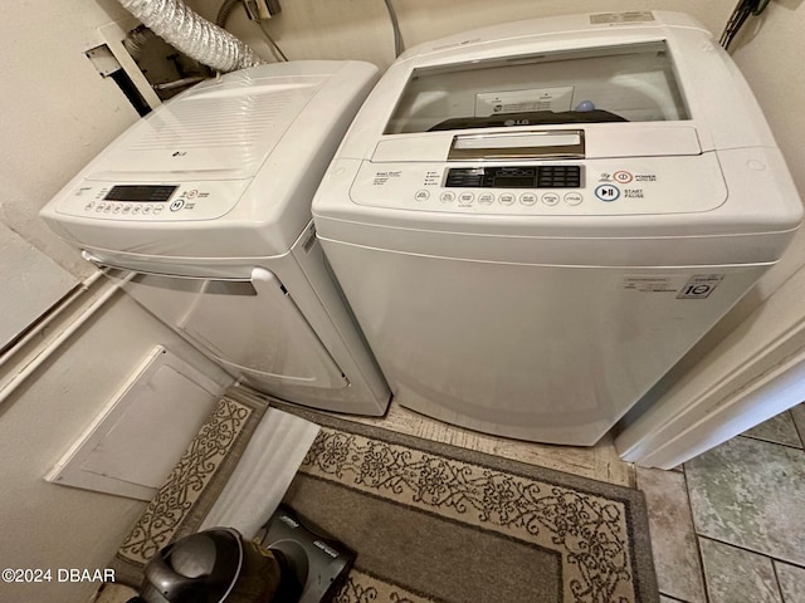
- In this picture, how far from the camera is the white sticker on washer at pixel (674,284)? Give it in centimeters. No need to be exact.
- About 64 cm from the camera.
- Need depth of the washer display screen at pixel (515,177) from the camera. Give it in centimeters. No need to be exact.
- I'd estimate 67 cm.
- In the actual world, the washer control panel at pixel (546,187) is how far from the washer display screen at pixel (515,177)? Give it in centimeters. No need to be exact.
- It's about 5 cm.
- Distance between the dryer control panel at pixel (152,200) and the white sticker on washer at pixel (674,284) please
Give it in centimeters. No need to be exact.
- Estimated: 90 cm.
- distance camera pixel (681,256)
Give it in centimeters. No need to be exact.
- Pixel (681,256) sits about 60 cm away.
- is the dryer control panel at pixel (152,200) behind the washer control panel at pixel (546,187) depth-wise
- yes
- How far apart are pixel (663,236) and pixel (533,220) in real space, point to point? Give it in centimeters. No need to be exact.
- 17 cm
- What's the camera's distance to pixel (663,236)? Give it in centimeters. No need to be exact.
- Somewhere near 58 cm.
